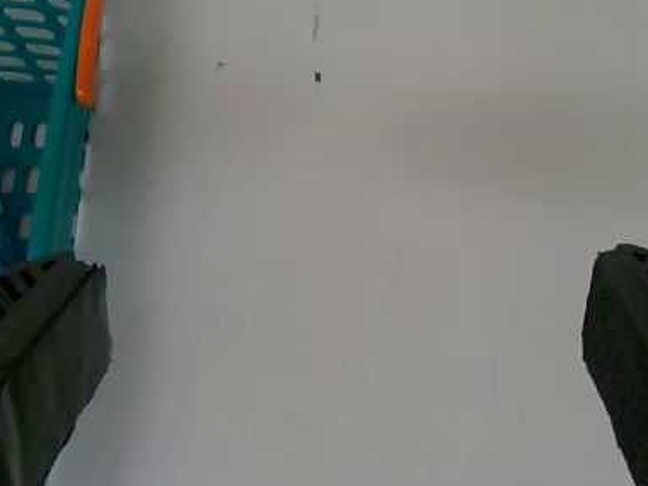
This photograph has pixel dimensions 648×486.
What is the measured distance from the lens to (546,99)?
400 millimetres

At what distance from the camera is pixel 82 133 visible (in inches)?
14.37

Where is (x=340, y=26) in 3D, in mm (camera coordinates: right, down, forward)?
(10, -135, 409)

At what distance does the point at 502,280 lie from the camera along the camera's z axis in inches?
14.64

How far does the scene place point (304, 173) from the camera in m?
0.385

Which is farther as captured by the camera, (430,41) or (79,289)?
(430,41)

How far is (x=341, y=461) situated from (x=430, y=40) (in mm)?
253

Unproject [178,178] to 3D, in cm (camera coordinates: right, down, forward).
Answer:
(-8.1, -3.7, 38.3)

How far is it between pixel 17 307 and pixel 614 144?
37.7cm

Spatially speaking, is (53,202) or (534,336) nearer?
(53,202)

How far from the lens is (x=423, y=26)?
41.0cm

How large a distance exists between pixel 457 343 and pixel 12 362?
30.0 cm

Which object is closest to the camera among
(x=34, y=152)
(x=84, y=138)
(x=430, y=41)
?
(x=84, y=138)

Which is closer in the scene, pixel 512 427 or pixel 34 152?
pixel 512 427

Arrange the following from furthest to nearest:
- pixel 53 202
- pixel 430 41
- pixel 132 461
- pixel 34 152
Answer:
pixel 34 152 > pixel 430 41 > pixel 132 461 > pixel 53 202

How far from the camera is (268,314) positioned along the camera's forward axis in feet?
1.198

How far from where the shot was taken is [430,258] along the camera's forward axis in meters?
0.374

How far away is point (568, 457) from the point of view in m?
0.349

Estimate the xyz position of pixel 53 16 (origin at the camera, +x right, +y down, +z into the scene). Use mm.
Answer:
(-176, -149, 445)

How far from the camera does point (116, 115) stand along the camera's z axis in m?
0.392

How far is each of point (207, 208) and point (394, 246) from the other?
107 millimetres

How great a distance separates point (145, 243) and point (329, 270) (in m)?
0.101

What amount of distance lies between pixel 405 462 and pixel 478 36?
259mm
